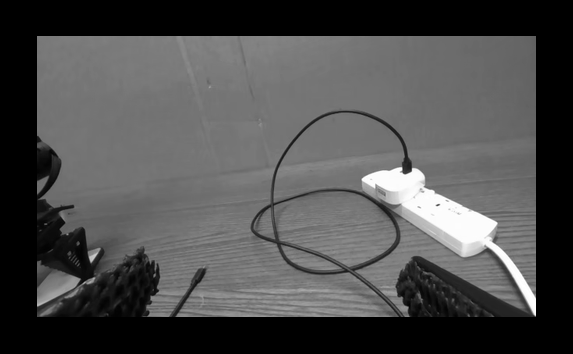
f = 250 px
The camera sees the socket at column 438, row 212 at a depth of 0.340m.
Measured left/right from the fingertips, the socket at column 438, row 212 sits 0.208m right.
